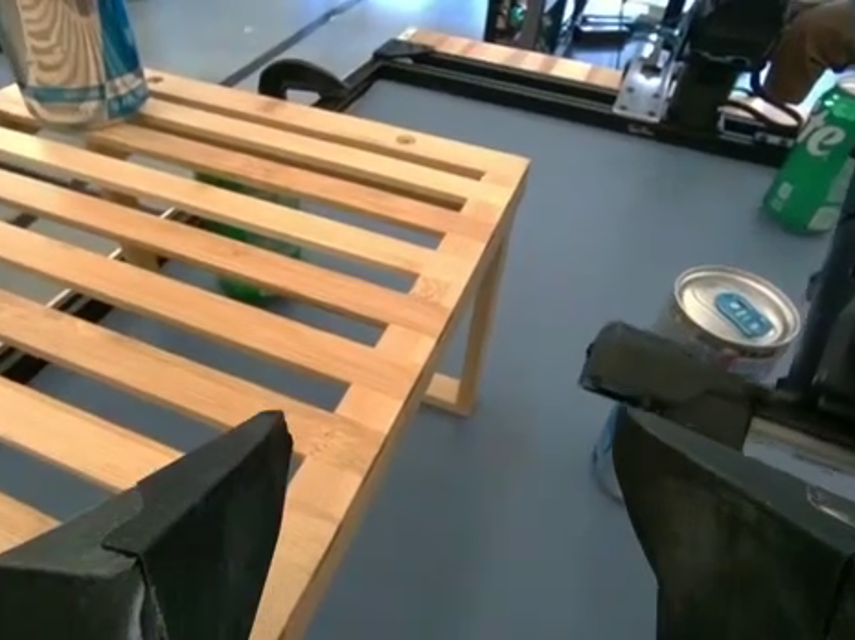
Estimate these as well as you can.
Input: how much left or right till im lined up with the tall blue can at <67, 37>
Answer in cm.
Output: 14.5cm to the left
Input: How far do you have to raise or lower the gripper, in its own frame, to point straight at the tall blue can at <67, 37> (cm)?
Output: 8.8cm up
Input: Checking: how far is the tall blue can at <67, 37> from my camera right now (cm)?
Output: 24.0cm
